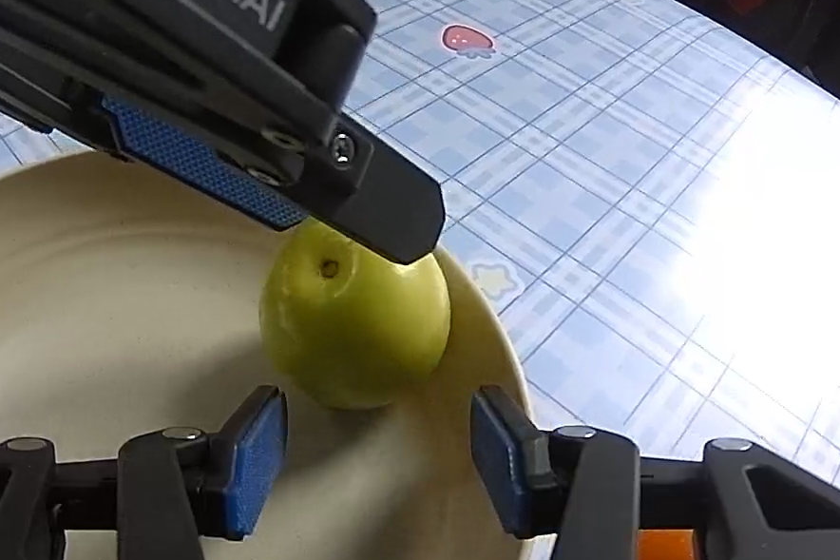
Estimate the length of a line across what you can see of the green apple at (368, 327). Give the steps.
Physical size ≈ 4.5 cm
Opposite edges: (261, 295), (443, 349)
Size in pixels = √((443 − 261)² + (349 − 295)²) = 190 px
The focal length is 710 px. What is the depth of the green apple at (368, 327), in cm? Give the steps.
Depth = focal length × physical size / size in pixels = 710 × 4.5 / 190 = 16.8 cm
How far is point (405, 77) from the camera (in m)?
0.302
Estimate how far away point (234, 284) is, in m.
0.211
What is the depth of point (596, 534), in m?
0.069
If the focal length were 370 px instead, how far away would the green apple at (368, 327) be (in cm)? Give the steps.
Depth = focal length × physical size / size in pixels = 370 × 4.5 / 190 = 8.8 cm
